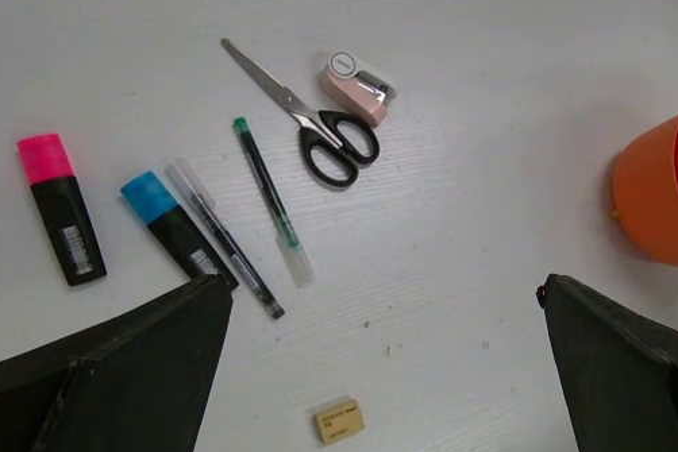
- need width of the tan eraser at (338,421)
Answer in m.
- 0.036 meters wide.
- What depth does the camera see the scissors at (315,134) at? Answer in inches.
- Looks like 17.1 inches.
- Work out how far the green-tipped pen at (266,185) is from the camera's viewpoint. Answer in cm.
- About 41.1 centimeters.
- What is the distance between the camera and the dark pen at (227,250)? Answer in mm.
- Maybe 390 millimeters.
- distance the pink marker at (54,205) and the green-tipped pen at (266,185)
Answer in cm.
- About 14.1 centimeters.
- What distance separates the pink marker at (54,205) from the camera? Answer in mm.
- I'd say 349 millimeters.
